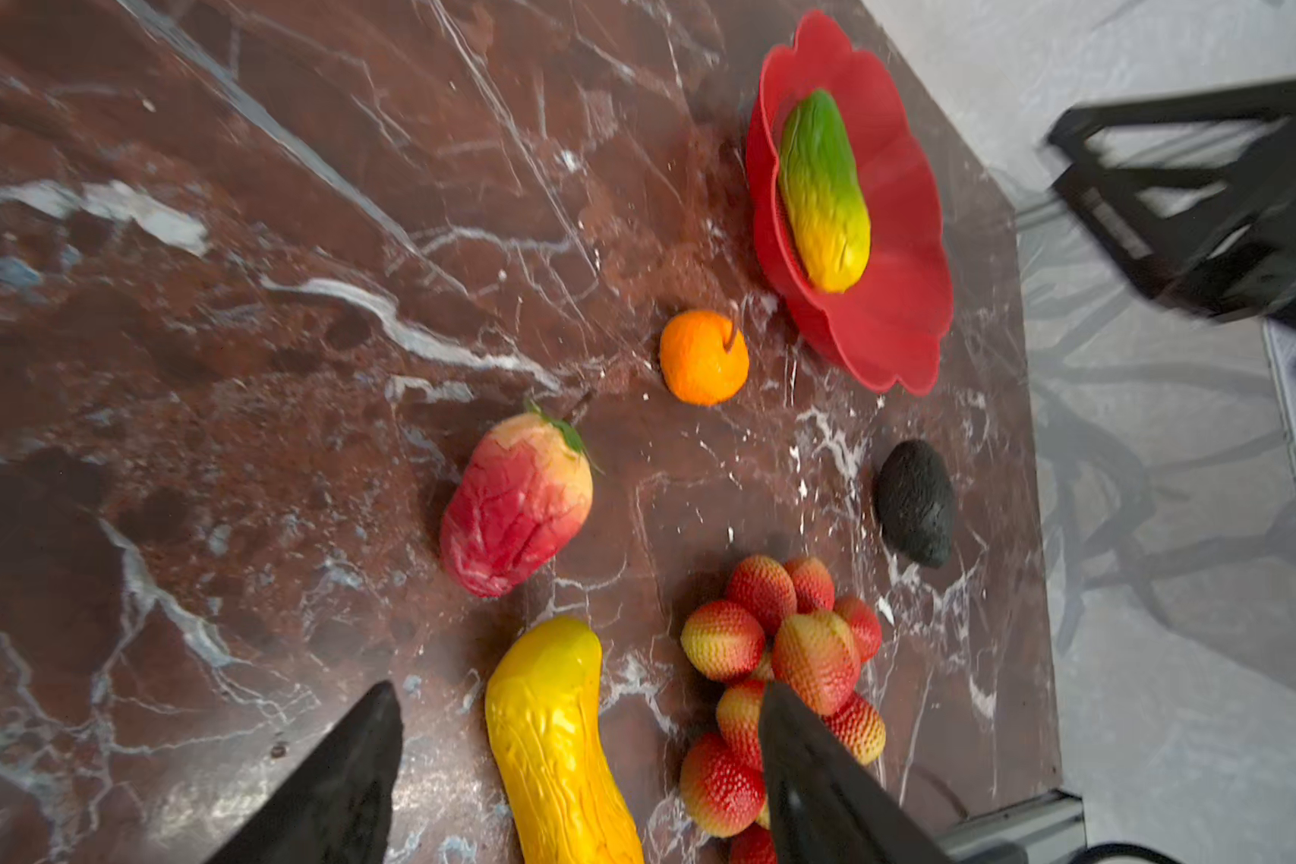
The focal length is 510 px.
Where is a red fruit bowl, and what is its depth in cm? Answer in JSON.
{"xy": [878, 329], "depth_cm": 41.1}
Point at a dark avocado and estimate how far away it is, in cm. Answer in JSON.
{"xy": [912, 493], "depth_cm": 38.1}
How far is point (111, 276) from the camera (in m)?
0.159
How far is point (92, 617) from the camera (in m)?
0.147
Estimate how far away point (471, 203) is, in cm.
23.5
